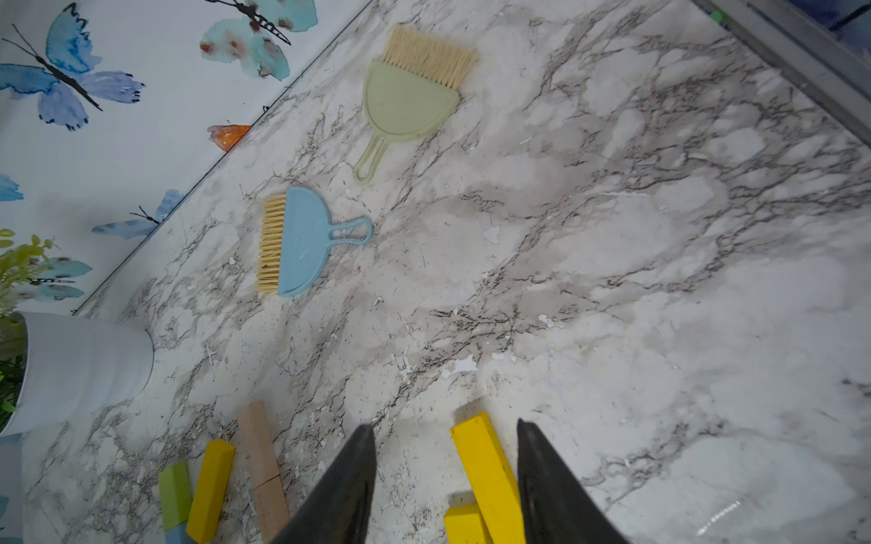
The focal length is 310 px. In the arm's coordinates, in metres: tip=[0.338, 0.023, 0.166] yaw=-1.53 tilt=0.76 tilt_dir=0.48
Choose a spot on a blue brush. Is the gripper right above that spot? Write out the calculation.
Blue brush: at (297, 236)
Where the gripper would land: (516, 381)
Offset right in the image ≈ -0.237 m
Offset up in the image ≈ 0.135 m
Image right, in the arm's axes = (cos(yaw), sin(yaw)) = (cos(-1.53), sin(-1.53)) = (0.041, -0.999)
Image up, in the arm's axes = (-sin(yaw), cos(yaw)) = (0.999, 0.041)
Move = offset right · image right + offset up · image up = -0.237 · (0.041, -0.999) + 0.135 · (0.999, 0.041) = (0.125, 0.242) m
Target = tip + move = (0.338, 0.023) + (0.125, 0.242) = (0.463, 0.265) m
Length of the move = √(0.125² + 0.242²) = 0.272 m
Lined up (within 0.02 m)? 0.272 ≥ 0.02, so no
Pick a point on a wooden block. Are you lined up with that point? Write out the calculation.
Wooden block: at (258, 450)
Where the gripper would land: (516, 381)
Offset right in the image ≈ -0.260 m
Offset up in the image ≈ -0.076 m
Image right, in the arm's axes = (cos(yaw), sin(yaw)) = (cos(-1.53), sin(-1.53)) = (0.041, -0.999)
Image up, in the arm's axes = (-sin(yaw), cos(yaw)) = (0.999, 0.041)
Move = offset right · image right + offset up · image up = -0.260 · (0.041, -0.999) + (-0.076) · (0.999, 0.041) = (-0.087, 0.257) m
Target = tip + move = (0.338, 0.023) + (-0.087, 0.257) = (0.251, 0.280) m
Length of the move = √((-0.087)² + 0.257²) = 0.271 m
Lined up (within 0.02 m)? 0.271 ≥ 0.02, so no
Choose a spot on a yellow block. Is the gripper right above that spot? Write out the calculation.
Yellow block: at (213, 480)
Where the gripper would land: (516, 381)
Offset right in the image ≈ -0.323 m
Offset up in the image ≈ -0.112 m
Image right, in the arm's axes = (cos(yaw), sin(yaw)) = (cos(-1.53), sin(-1.53)) = (0.041, -0.999)
Image up, in the arm's axes = (-sin(yaw), cos(yaw)) = (0.999, 0.041)
Move = offset right · image right + offset up · image up = -0.323 · (0.041, -0.999) + (-0.112) · (0.999, 0.041) = (-0.125, 0.318) m
Target = tip + move = (0.338, 0.023) + (-0.125, 0.318) = (0.213, 0.341) m
Length of the move = √((-0.125)² + 0.318²) = 0.342 m
Lined up (within 0.02 m)? 0.342 ≥ 0.02, so no
